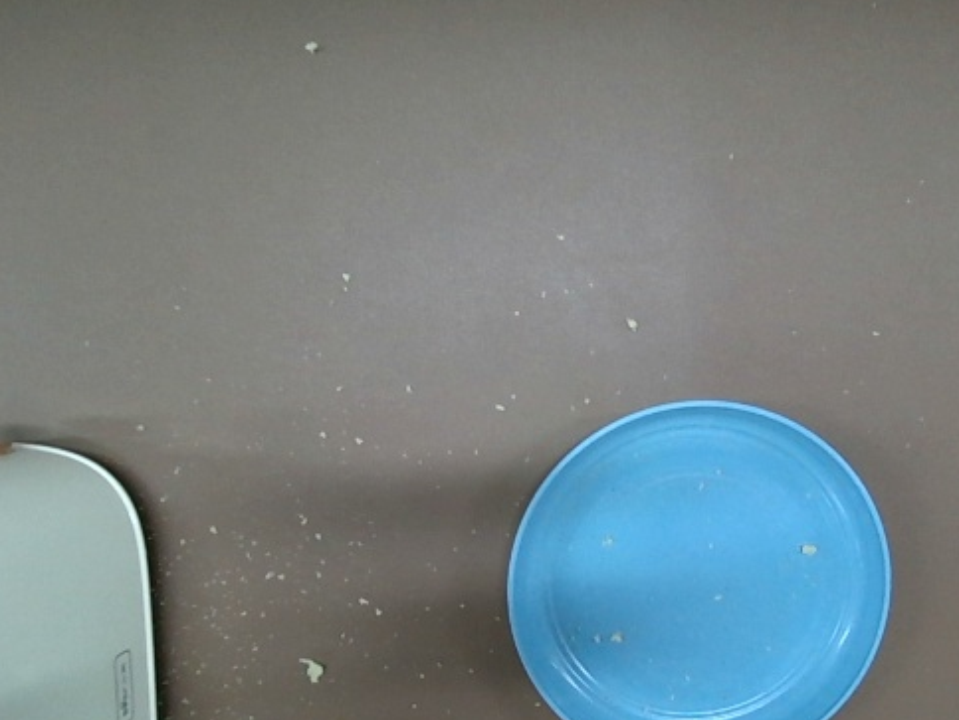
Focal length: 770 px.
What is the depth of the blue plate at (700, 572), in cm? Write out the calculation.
Physical span: about 19.8 cm
Edges: (522, 654), (876, 515)
Span in the image = sqrt((876 - 522)^2 + (654 - 515)^2) = 380 px
Distance = focal length * physical span / span in the image = 770 * 19.8 / 380 = 40.1 cm
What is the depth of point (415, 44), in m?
0.379
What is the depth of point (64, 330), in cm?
39.1
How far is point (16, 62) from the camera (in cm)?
37.4
